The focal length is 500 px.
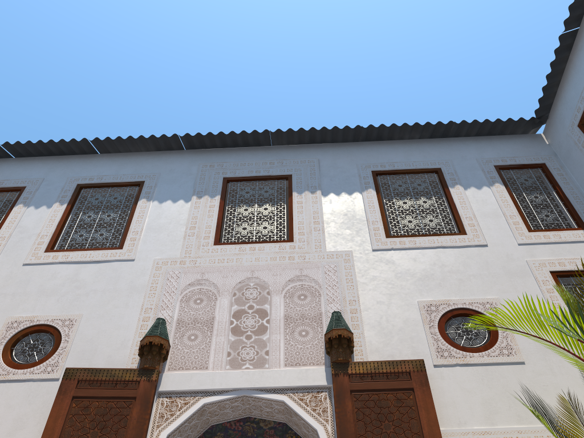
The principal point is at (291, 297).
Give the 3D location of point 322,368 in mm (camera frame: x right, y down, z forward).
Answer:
(192, 442, 3147)

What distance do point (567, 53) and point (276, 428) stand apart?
4.14 m

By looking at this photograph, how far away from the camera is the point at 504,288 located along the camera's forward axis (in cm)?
357

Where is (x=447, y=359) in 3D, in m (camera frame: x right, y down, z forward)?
(0.99, 0.39, 3.17)

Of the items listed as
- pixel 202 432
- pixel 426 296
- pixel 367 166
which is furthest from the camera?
pixel 367 166

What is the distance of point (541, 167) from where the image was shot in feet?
15.1

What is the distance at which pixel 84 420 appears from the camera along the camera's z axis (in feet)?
9.46

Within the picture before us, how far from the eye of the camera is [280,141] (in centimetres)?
512

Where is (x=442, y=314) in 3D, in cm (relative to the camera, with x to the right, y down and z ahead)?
(103, 11, 342)

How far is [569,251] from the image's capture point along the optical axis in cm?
381

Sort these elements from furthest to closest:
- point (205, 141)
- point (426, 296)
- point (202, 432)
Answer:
1. point (205, 141)
2. point (426, 296)
3. point (202, 432)

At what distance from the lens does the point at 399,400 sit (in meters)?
2.91

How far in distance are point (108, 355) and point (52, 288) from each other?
0.87m

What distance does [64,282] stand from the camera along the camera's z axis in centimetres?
382

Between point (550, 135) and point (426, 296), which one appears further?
point (550, 135)

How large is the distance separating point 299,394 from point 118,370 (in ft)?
3.74

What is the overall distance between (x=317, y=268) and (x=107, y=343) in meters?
1.59

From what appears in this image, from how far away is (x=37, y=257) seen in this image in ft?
13.2

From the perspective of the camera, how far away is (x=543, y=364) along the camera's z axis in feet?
10.2

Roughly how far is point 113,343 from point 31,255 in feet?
4.24

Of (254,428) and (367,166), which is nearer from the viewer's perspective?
(254,428)

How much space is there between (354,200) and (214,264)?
138 centimetres

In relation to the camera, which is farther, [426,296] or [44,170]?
[44,170]
